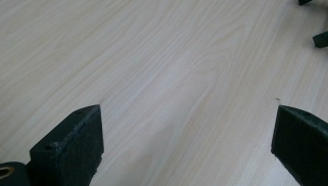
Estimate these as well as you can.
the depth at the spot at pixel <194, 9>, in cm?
That's 34.8 cm.
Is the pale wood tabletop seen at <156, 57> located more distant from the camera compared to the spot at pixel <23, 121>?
yes
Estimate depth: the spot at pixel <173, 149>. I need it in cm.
Close to 23.4 cm.
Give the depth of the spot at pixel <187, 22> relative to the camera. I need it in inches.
Approximately 13.1 in.
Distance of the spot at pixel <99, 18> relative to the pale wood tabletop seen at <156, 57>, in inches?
Straight line: 4.3 in.
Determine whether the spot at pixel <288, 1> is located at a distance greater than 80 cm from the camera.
no
